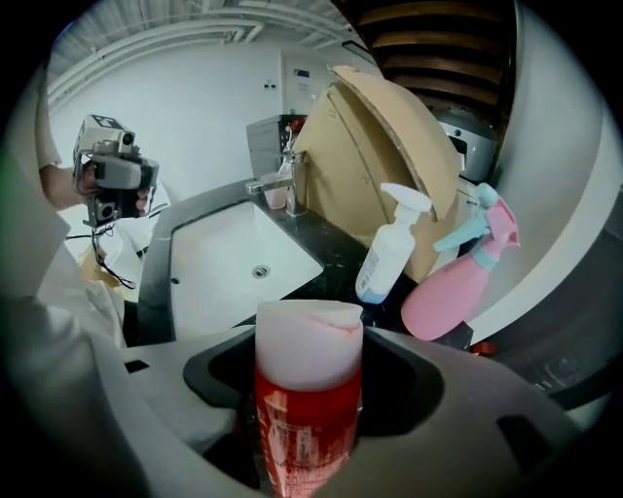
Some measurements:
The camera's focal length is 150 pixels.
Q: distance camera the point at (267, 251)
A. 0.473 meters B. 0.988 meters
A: A. 0.473 meters
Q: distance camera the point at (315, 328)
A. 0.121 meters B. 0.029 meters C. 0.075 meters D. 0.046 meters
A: C. 0.075 meters
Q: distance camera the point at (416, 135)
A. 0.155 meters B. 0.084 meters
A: A. 0.155 meters
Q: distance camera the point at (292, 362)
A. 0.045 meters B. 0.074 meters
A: B. 0.074 meters
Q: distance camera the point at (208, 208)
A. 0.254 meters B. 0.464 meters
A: B. 0.464 meters
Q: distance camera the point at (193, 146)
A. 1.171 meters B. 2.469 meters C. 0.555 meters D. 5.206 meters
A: A. 1.171 meters
